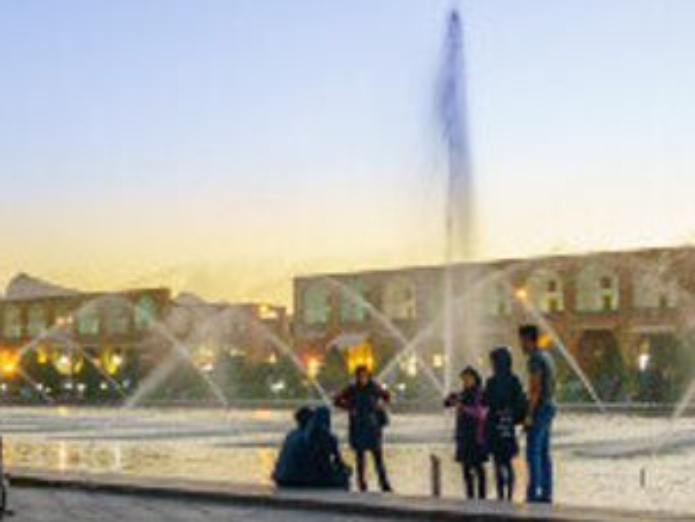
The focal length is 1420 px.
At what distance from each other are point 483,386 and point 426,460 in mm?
7367

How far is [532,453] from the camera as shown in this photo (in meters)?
12.3

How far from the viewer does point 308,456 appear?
43.7 ft

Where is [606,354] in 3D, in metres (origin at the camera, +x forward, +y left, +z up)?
(46.02, -8.42, -3.04)

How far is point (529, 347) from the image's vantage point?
12.2m

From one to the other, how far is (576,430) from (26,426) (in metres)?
15.1

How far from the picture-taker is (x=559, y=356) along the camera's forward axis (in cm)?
6482

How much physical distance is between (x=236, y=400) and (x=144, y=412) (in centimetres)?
498

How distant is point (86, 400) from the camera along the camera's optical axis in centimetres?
5775

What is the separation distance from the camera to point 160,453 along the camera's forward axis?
23475mm

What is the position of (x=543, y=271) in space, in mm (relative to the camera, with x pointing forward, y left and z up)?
(67161, -9343, -491)

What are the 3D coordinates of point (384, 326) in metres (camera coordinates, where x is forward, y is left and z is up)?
(71.96, -1.90, -3.29)

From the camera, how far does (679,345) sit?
4386 centimetres

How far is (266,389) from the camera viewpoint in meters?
52.3

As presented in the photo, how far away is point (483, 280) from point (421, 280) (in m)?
4.48

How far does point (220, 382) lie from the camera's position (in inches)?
2200

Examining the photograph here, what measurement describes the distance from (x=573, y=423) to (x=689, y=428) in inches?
149
